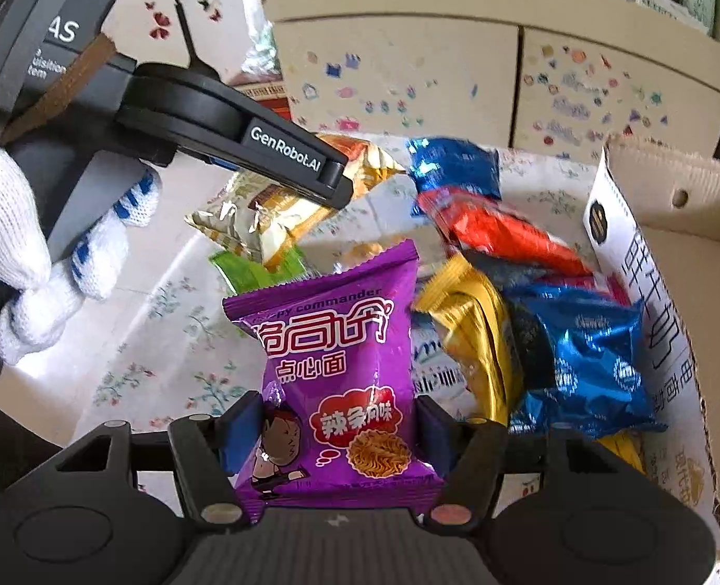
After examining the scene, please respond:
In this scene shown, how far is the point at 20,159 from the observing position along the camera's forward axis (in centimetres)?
8.6

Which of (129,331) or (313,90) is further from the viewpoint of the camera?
(313,90)

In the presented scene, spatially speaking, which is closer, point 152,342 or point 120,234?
point 120,234

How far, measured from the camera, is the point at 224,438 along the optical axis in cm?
9.0

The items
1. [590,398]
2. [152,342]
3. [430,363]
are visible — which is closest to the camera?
[590,398]

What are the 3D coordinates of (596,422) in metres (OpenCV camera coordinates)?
(0.118, 0.062, 0.159)

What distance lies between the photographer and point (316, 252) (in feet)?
1.004

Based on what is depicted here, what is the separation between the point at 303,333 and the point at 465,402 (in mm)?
133

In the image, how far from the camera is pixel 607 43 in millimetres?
275

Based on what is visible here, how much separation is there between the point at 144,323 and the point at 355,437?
23.8 centimetres

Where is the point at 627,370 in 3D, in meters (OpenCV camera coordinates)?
(0.135, 0.037, 0.159)

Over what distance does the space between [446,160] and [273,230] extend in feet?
0.584

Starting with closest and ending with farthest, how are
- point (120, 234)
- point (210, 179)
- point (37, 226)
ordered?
point (37, 226) < point (120, 234) < point (210, 179)

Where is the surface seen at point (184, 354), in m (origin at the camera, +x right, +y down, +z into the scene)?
(-0.123, 0.042, 0.250)

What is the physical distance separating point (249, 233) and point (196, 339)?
0.107m

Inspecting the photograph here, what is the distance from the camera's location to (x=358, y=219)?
332 mm

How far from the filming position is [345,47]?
37.0cm

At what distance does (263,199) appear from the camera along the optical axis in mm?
192

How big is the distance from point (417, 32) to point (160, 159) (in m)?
0.335

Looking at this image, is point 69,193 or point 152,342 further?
point 152,342

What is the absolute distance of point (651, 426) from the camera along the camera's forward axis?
15.1cm

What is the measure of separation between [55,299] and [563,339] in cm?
21.2

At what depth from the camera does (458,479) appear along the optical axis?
0.066 metres
